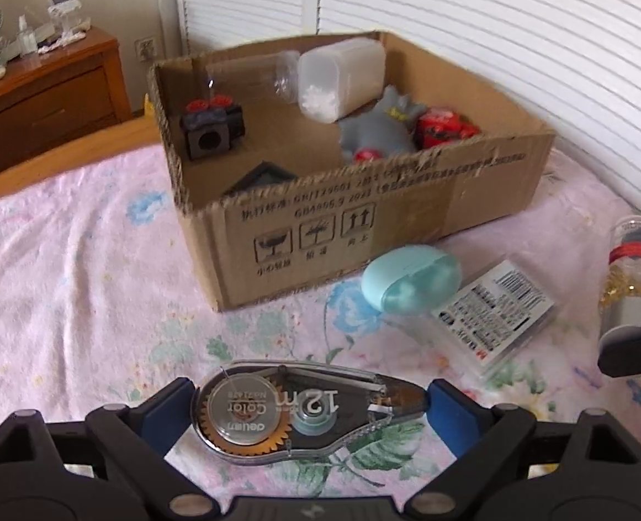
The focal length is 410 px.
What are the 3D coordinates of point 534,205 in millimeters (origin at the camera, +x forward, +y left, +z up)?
(314, -181, 49)

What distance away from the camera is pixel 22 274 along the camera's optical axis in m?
0.244

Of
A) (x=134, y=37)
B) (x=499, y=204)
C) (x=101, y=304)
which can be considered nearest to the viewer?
(x=101, y=304)

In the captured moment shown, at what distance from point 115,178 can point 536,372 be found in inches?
13.68

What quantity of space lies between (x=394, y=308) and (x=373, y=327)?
2.0 centimetres

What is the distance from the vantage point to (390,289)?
21.5cm

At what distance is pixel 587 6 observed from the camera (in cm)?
36.0

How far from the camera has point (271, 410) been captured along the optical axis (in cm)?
13.3

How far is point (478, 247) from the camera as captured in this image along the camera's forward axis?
275mm

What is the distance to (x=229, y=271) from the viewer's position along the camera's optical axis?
0.672ft

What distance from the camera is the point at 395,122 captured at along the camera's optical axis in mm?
275

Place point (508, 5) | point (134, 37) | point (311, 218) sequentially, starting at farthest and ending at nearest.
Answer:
1. point (134, 37)
2. point (508, 5)
3. point (311, 218)

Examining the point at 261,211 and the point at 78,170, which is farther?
the point at 78,170

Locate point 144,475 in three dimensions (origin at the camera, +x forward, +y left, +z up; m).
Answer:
(0.064, 0.033, -0.040)

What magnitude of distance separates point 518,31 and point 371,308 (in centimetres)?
48.2

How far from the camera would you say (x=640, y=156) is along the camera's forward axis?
1.323 ft

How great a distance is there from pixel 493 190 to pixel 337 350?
150mm

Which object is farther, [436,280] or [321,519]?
[436,280]

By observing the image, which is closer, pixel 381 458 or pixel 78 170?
pixel 381 458

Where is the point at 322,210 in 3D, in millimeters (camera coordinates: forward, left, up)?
(204, -1, 25)

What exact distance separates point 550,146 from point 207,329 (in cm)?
25.8

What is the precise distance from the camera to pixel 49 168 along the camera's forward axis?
1.099 ft

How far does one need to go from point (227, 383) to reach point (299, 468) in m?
0.068
